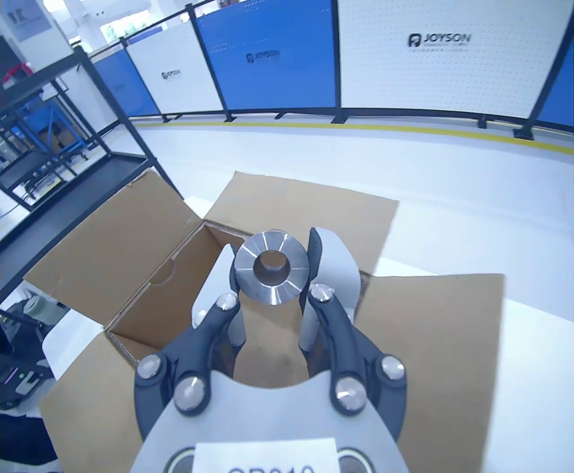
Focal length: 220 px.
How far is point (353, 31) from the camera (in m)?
1.533
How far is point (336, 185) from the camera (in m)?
1.534
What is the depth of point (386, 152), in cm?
164.6
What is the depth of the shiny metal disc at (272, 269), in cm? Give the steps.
Real size ≈ 3.8 cm
Endpoints: (260, 233), (283, 302)
Size in the image = √((283 - 260)² + (302 - 233)²) = 73 px
Depth = focal length · real size / size in the image = 220 · 3.8 / 73 = 11.5 cm
